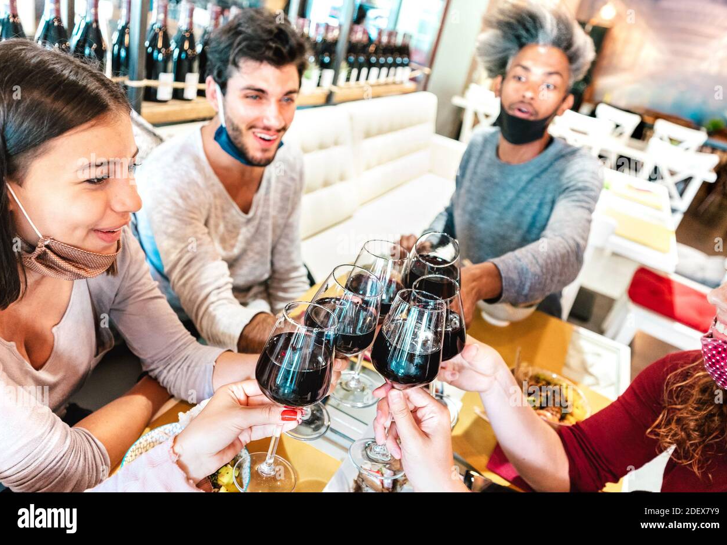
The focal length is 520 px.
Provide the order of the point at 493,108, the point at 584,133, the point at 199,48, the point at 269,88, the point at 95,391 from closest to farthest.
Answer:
the point at 95,391 → the point at 269,88 → the point at 199,48 → the point at 493,108 → the point at 584,133

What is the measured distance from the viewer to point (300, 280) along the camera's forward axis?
2.01 meters

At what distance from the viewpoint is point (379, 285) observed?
0.99 m

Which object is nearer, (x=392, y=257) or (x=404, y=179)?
(x=392, y=257)

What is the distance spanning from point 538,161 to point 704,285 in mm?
2114

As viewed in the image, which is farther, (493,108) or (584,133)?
(584,133)

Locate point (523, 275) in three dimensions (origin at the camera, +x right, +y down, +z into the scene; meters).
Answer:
(0.43, 0.01, 1.39)

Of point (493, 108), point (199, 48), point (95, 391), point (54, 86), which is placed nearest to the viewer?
point (54, 86)

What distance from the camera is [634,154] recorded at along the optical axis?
228 inches

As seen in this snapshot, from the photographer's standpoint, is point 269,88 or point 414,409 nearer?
point 414,409

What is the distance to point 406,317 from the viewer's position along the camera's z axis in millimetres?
823

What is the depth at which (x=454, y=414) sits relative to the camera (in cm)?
114

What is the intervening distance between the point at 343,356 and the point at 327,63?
7.69ft

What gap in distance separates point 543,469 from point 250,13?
1.51 m

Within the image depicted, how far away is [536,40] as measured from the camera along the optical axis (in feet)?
6.04

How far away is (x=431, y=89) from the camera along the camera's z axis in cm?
493

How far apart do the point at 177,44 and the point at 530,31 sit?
133 centimetres

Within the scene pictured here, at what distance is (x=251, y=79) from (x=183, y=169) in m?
0.36

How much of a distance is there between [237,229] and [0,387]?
975mm

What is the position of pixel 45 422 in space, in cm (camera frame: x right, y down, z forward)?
(-50, 24, 84)

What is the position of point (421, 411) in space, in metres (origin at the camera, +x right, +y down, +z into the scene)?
(0.10, 0.23, 0.86)

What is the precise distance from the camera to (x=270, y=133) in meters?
1.64

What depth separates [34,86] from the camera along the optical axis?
2.70ft
